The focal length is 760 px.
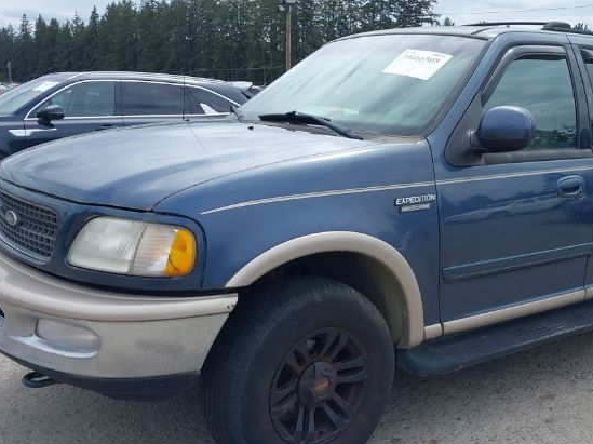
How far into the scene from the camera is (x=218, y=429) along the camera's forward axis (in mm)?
2785

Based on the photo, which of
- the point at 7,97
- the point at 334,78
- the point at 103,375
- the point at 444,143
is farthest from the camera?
the point at 7,97

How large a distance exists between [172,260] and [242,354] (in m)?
0.42

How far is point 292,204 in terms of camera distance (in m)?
2.78

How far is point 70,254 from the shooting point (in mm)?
2720

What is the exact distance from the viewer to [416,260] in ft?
10.2

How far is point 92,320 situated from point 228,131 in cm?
133

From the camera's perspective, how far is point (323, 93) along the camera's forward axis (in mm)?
3905

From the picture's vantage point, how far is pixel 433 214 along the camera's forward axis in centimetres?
315

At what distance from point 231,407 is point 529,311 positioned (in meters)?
1.71

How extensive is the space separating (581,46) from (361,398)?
2.30 m

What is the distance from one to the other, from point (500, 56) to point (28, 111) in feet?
20.1

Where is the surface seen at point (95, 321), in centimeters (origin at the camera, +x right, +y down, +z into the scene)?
(-66, 33, 253)

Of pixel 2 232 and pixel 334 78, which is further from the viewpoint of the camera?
pixel 334 78

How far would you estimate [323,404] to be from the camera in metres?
3.01

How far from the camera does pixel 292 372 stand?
9.54 feet

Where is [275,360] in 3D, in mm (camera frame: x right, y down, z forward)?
(-75, 508, 2774)

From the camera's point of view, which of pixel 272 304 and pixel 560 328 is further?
pixel 560 328

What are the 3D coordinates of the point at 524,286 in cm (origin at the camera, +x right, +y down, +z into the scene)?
(111, 31, 360)

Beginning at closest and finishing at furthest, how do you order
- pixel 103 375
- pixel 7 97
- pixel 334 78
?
pixel 103 375 → pixel 334 78 → pixel 7 97

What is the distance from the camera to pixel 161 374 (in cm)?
260

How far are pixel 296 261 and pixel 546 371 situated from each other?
2.04 meters

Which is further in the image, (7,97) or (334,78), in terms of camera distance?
(7,97)
